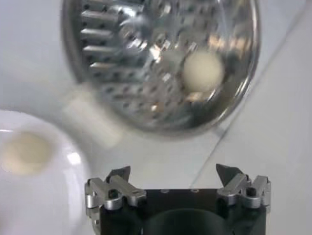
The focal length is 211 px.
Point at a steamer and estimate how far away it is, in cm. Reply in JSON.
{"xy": [119, 70], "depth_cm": 31.9}
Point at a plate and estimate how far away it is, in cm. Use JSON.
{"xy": [55, 184], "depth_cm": 42.9}
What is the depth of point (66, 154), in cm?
42.4
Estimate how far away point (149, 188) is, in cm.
53.5
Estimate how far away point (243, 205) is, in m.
0.148
